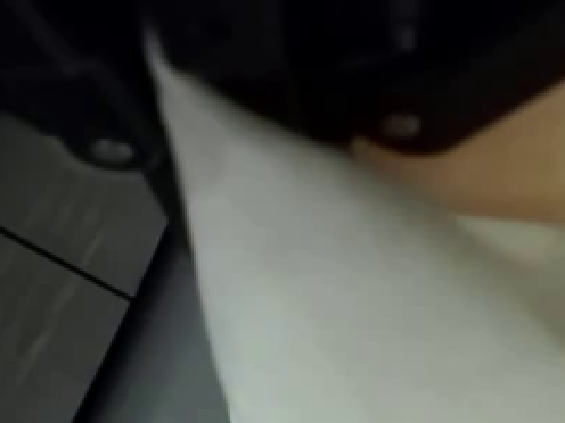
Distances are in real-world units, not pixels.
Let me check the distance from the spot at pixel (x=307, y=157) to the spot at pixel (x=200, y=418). 5.8 ft
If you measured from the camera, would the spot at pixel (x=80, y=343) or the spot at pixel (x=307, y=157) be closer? the spot at pixel (x=307, y=157)
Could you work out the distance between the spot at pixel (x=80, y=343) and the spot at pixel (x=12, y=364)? 0.5 ft
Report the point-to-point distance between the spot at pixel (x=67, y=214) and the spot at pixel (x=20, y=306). 0.7 ft
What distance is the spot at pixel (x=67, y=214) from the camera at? 6.9 ft
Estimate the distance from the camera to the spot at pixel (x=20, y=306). 6.8 ft
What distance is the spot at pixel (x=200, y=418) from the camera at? 6.1 ft
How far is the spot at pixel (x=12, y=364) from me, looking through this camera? 6.8 ft
